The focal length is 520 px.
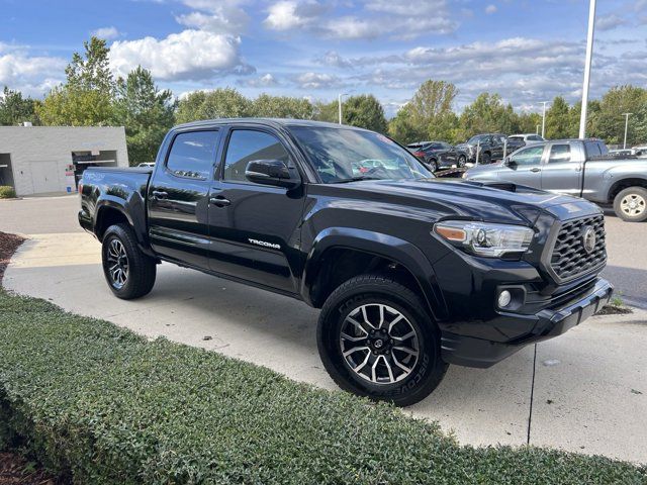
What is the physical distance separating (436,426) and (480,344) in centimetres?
68

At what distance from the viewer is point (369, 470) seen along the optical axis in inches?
83.5

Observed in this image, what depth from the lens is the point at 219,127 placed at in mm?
4754

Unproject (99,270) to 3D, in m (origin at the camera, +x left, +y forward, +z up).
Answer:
(3.38, 7.82, -0.42)

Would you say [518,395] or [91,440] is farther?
[518,395]

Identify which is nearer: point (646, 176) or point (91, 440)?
point (91, 440)

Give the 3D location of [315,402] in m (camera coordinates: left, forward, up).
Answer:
(0.04, 2.66, -0.82)

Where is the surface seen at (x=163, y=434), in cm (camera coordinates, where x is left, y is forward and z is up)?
(71, 228, -85)

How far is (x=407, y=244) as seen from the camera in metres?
3.13

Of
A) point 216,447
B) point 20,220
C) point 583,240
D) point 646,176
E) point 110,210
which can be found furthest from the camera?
point 20,220

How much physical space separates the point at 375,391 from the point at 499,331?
929mm

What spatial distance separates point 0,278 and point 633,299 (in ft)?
27.6

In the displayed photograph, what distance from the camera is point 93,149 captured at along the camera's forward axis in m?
37.6

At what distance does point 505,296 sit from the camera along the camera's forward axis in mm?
2883

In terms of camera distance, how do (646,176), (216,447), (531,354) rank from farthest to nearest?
(646,176)
(531,354)
(216,447)

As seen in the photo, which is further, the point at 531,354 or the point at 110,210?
the point at 110,210

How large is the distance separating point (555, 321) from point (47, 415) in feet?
8.93

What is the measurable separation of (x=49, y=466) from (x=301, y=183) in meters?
2.33

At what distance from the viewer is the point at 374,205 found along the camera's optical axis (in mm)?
3367

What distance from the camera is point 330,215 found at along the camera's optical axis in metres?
3.56

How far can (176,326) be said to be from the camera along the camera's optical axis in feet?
17.0

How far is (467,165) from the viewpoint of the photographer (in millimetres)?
29859

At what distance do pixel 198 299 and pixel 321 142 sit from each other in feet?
9.38
